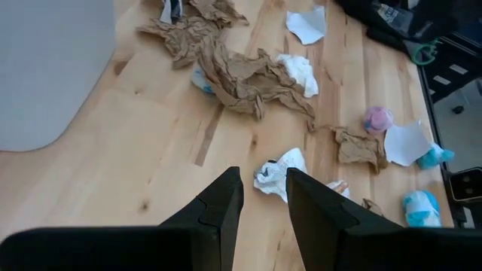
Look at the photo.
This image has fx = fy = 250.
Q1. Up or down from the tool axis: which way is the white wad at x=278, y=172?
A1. down

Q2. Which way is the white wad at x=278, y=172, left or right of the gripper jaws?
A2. right

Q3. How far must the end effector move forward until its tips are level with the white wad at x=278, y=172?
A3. 15.5cm

